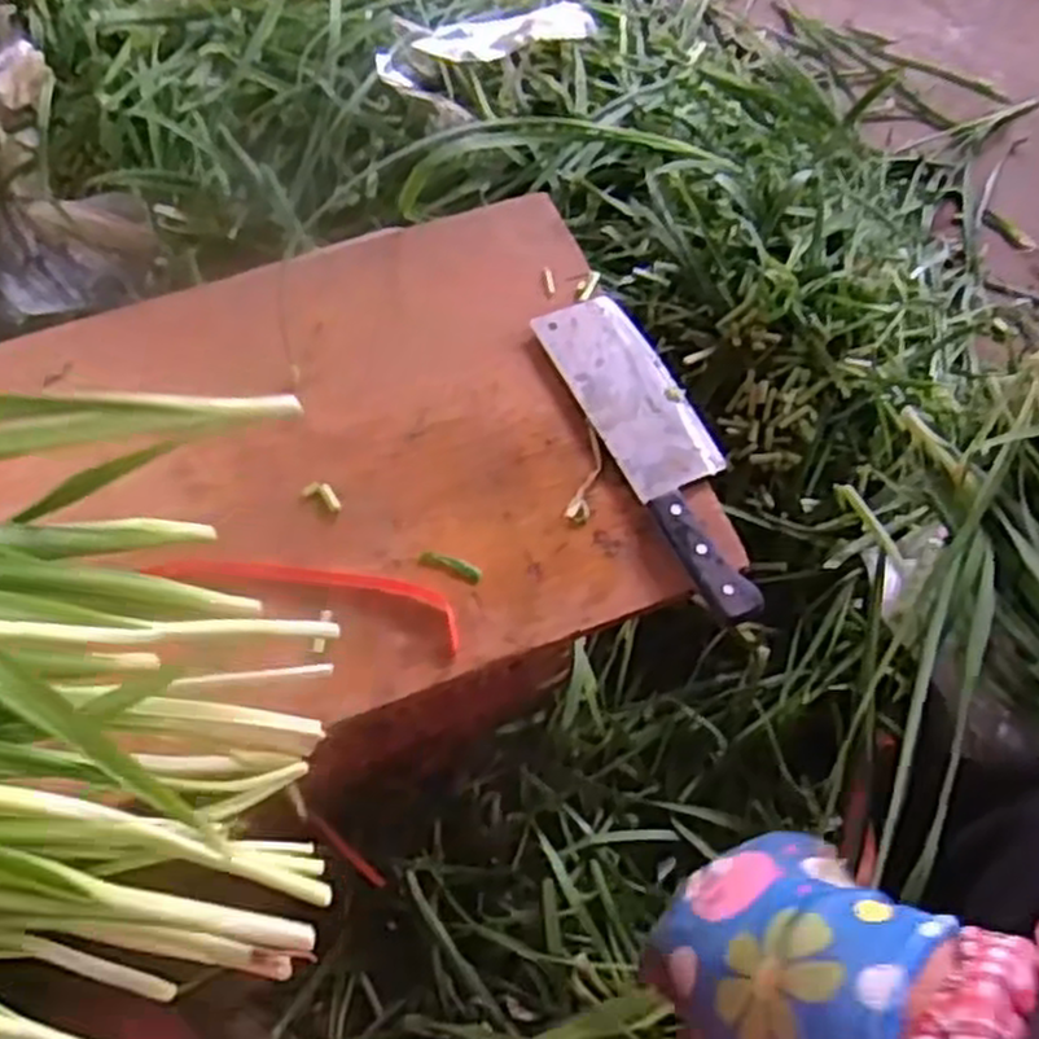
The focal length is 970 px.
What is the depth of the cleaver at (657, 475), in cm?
68.1
